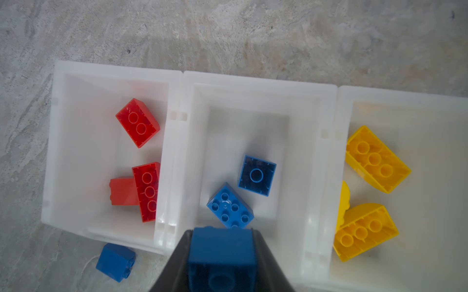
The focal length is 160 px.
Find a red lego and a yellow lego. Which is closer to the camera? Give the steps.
Red lego: at (135, 118), depth ≈ 20.1 cm
Yellow lego: at (371, 158), depth ≈ 17.6 cm
Comparison: 17.6 < 20.1
Closer to the camera: yellow lego
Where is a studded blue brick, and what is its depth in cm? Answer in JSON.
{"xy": [228, 206], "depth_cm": 19.1}
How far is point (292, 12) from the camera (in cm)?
20.4
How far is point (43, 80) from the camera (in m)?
0.238
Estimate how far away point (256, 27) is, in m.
0.209
